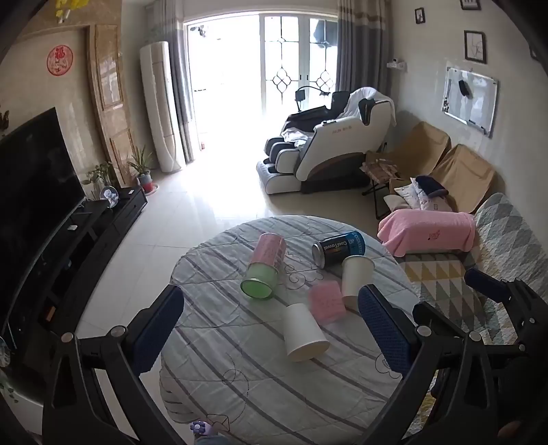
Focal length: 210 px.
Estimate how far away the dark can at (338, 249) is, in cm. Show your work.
Actual size ≈ 5.4 cm
Edges: (334, 236), (342, 260)
Size in pixels = sqrt((342 - 334)^2 + (260 - 236)^2) = 25 px
Distance = focal length * actual size / size in pixels = 210 * 5.4 / 25 = 45.4 cm
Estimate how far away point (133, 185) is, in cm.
191.5
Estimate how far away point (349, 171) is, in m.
1.85
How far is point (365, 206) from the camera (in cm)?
178.0
